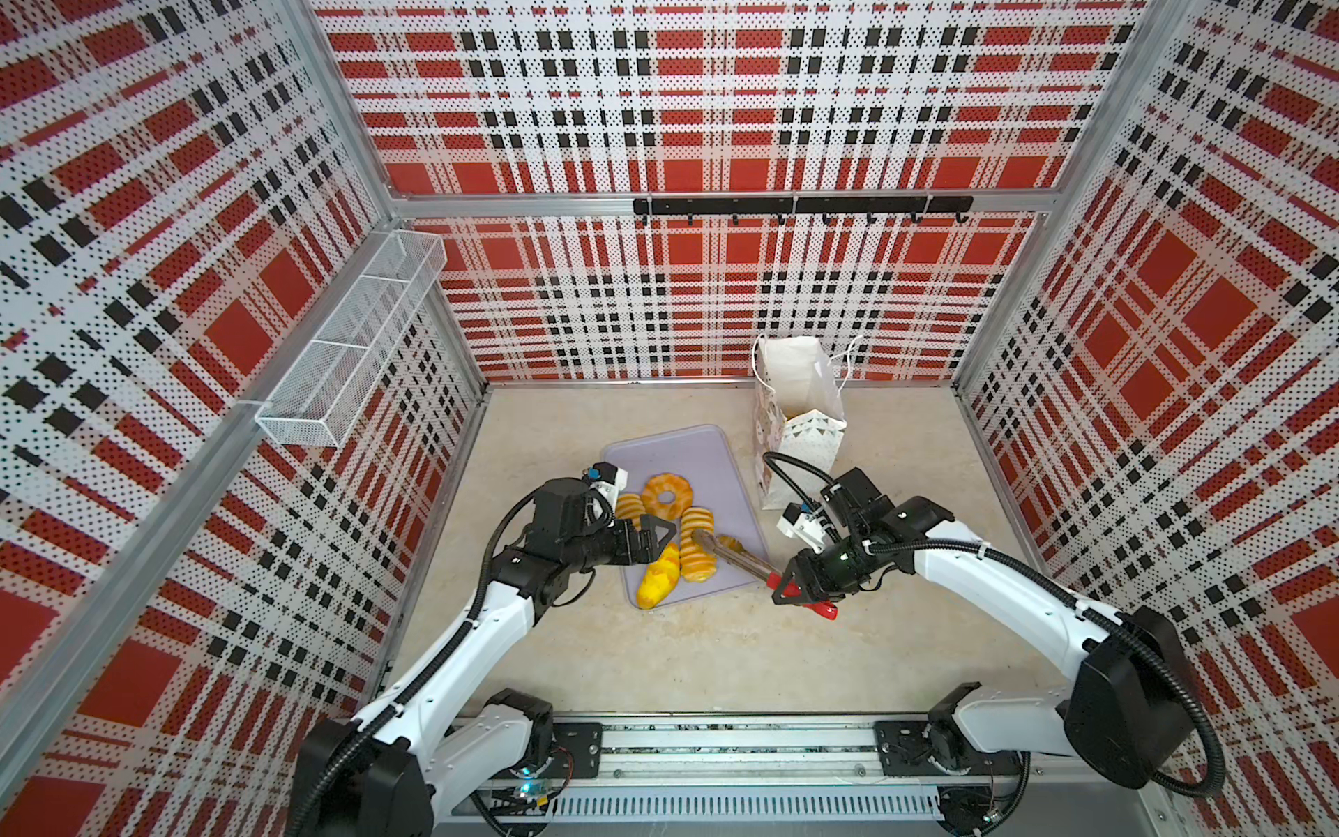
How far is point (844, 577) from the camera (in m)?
0.684
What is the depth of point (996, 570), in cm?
50.7
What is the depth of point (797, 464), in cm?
69.2
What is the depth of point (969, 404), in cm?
125.4
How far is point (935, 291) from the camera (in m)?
1.089
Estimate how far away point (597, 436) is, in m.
1.134
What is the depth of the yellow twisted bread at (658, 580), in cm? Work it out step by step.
Real size ≈ 10.3 cm
Edges: (636, 602), (679, 559)
Size in the image = sqrt((679 - 636)^2 + (602 - 559)^2) = 61 px
Focal length ≈ 510 px
Depth = focal length * real size / size in the image = 510 * 10.3 / 61 = 86.1 cm
